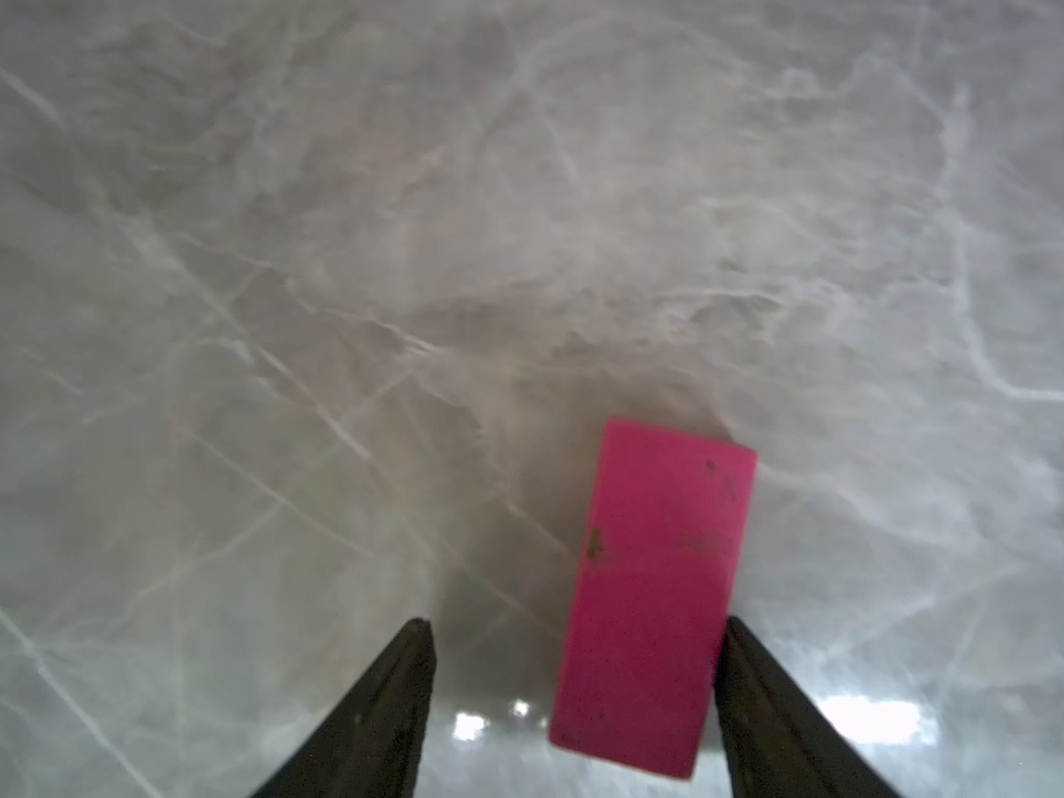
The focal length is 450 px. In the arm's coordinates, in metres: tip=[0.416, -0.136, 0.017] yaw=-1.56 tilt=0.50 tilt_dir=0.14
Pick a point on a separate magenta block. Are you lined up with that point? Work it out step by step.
Separate magenta block: at (656, 594)
Where the gripper would land: (569, 647)
Offset right in the picture ≈ 0.017 m
Offset up in the picture ≈ 0.014 m
Picture right, in the arm's axes = (cos(yaw), sin(yaw)) = (cos(-1.56), sin(-1.56)) = (0.011, -1.000)
Picture up, in the arm's axes = (-sin(yaw), cos(yaw)) = (1.000, 0.011)
Move = offset right × picture right + offset up × picture up = 0.017 × (0.011, -1.000) + 0.014 × (1.000, 0.011) = (0.014, -0.017) m
New position = tip + move = (0.416, -0.136) + (0.014, -0.017) = (0.430, -0.153) m
Distance to move = √(0.014² + (-0.017)²) = 0.022 m
Lined up (within 0.02 m)? 0.022 ≥ 0.02, so no
